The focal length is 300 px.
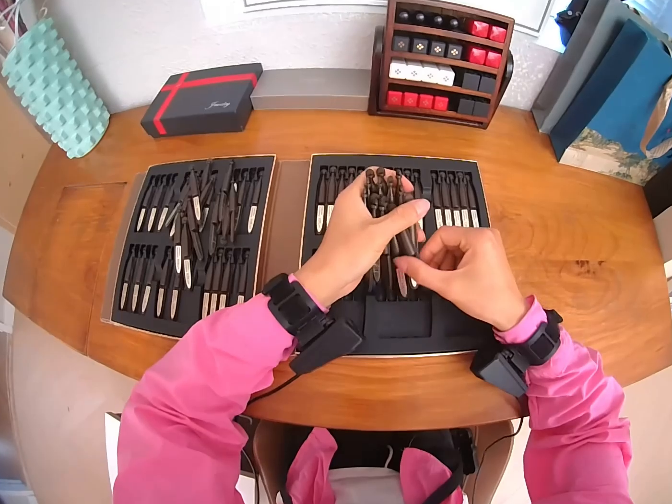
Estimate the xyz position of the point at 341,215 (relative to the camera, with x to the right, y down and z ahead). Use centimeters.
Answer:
(0.5, -3.2, 26.0)

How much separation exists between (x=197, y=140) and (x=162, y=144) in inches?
3.04

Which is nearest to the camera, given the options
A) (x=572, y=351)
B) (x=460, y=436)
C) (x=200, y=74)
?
(x=572, y=351)

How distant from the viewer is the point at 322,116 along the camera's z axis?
0.418 metres

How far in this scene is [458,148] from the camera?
0.386 meters

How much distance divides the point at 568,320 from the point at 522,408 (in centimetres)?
13.0

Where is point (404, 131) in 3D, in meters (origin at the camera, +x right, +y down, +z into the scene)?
(0.099, -0.177, 0.402)

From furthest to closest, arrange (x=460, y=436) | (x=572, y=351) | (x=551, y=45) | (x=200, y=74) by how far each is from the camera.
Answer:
(x=460, y=436)
(x=200, y=74)
(x=551, y=45)
(x=572, y=351)

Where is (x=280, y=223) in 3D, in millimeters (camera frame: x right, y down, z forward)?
(-68, -34, 359)

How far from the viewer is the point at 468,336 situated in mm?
286

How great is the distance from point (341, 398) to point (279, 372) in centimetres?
7.0

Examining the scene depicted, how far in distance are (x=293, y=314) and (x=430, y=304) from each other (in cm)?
14.9

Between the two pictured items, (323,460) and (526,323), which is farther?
(323,460)

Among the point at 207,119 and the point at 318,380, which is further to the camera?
the point at 207,119

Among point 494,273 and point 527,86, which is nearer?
point 494,273

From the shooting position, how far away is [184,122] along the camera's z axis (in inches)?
15.48

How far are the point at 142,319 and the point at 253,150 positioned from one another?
10.94 inches

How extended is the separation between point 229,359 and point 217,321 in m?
0.037

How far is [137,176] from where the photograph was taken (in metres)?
0.398

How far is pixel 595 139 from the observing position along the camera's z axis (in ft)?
0.966

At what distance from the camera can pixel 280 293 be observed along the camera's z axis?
0.796 ft

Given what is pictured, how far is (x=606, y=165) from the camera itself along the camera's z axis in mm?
338

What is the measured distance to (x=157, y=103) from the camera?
1.290 feet
